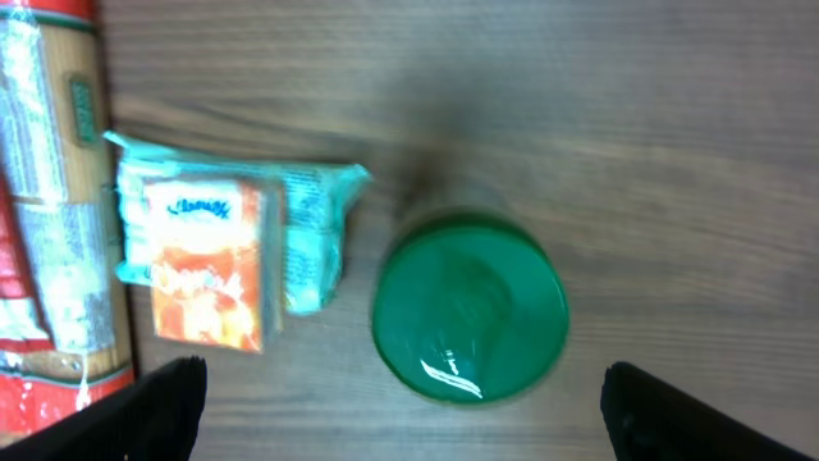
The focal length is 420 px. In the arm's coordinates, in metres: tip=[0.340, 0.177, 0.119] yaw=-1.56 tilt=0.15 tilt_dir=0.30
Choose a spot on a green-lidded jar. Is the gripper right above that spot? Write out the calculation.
Green-lidded jar: pixel (470, 309)
Spot straight below the gripper: (411, 301)
Gap right in the picture ~ 0.019 m
Gap up in the picture ~ -0.002 m
Picture right, in the arm's axes = (cos(yaw), sin(yaw)) = (cos(-1.56), sin(-1.56)) = (0.011, -1.000)
Picture up, in the arm's axes = (-sin(yaw), cos(yaw)) = (1.000, 0.011)
Move = gap right * picture right + gap up * picture up = 0.019 * (0.011, -1.000) + (-0.002) * (1.000, 0.011) = (-0.002, -0.019) m
New position = tip + move = (0.340, 0.177) + (-0.002, -0.019) = (0.338, 0.158) m
Distance to move = sqrt((-0.002)**2 + (-0.019)**2) = 0.019 m
Lined up (within 0.02 m)? 0.019 < 0.02, so yes
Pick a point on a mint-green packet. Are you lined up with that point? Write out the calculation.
Mint-green packet: pixel (323, 185)
Spot straight below the gripper: (411, 301)
Gap right in the picture ~ -0.043 m
Gap up in the picture ~ 0.025 m
Picture right, in the arm's axes = (cos(yaw), sin(yaw)) = (cos(-1.56), sin(-1.56)) = (0.011, -1.000)
Picture up, in the arm's axes = (-sin(yaw), cos(yaw)) = (1.000, 0.011)
Move = gap right * picture right + gap up * picture up = -0.043 * (0.011, -1.000) + 0.025 * (1.000, 0.011) = (0.025, 0.043) m
New position = tip + move = (0.340, 0.177) + (0.025, 0.043) = (0.365, 0.220) m
Distance to move = sqrt(0.025**2 + 0.043**2) = 0.050 m
Lined up (within 0.02 m)? 0.050 >= 0.02, so no
